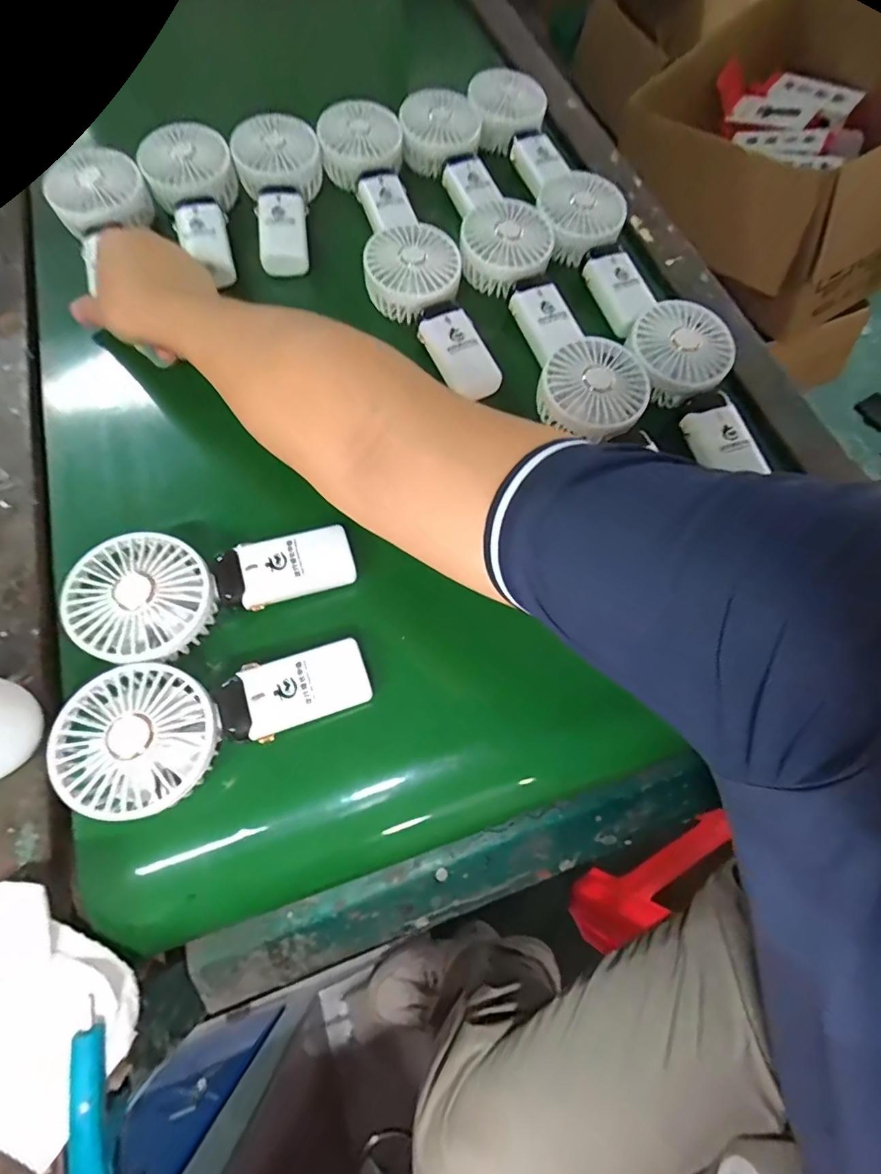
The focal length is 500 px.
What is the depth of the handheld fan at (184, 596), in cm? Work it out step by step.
Endpoints: (59, 603), (357, 579)
True span ≈ 21.0 cm
Span in the image = √((357 - 59)² + (603 - 579)²) = 299 px
Depth = focal length · true span / span in the image = 500 · 21.0 / 299 = 35.1 cm
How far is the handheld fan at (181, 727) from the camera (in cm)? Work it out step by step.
Endpoints: (53, 790), (356, 640)
True span ≈ 21.2 cm
Span in the image = √((356 - 53)² + (790 - 640)²) = 338 px
Depth = focal length · true span / span in the image = 500 · 21.2 / 338 = 31.4 cm
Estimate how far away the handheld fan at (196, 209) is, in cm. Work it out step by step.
Endpoints: (154, 129), (234, 284)
True span ≈ 17.5 cm
Span in the image = √((234 - 154)² + (284 - 129)²) = 174 px
Depth = focal length · true span / span in the image = 500 · 17.5 / 174 = 50.3 cm
